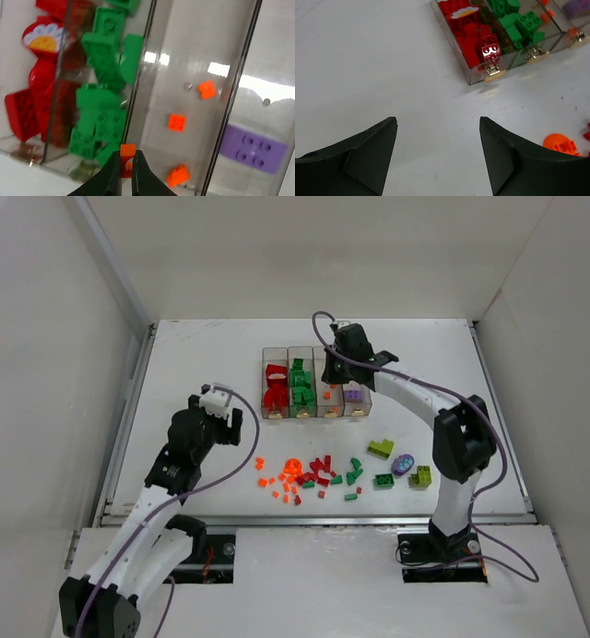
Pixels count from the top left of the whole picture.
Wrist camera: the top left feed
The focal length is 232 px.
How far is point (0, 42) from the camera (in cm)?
30.6
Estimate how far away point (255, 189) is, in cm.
23.8
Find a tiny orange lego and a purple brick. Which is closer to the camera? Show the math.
Tiny orange lego: pixel (127, 150), depth ≈ 13.5 cm
Purple brick: pixel (253, 149), depth ≈ 21.4 cm
Compare the depths: 13.5 < 21.4
Answer: tiny orange lego
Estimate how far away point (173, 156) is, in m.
0.258
